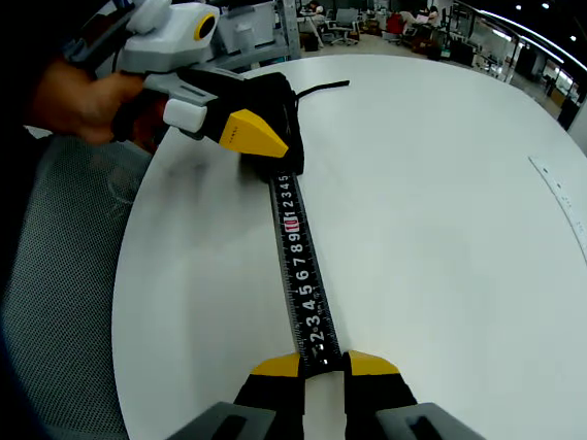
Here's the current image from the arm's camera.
Depth reading at the blade seen at (x=301, y=266)?
a) 13.3 centimeters
b) 6.6 centimeters
c) 52.9 centimeters
d) 26.5 centimeters

a

How wide does the blade seen at (x=301, y=266) measure?
a) 1.2 centimeters
b) 4.3 centimeters
c) 2.2 centimeters
d) 0.6 centimeters

c

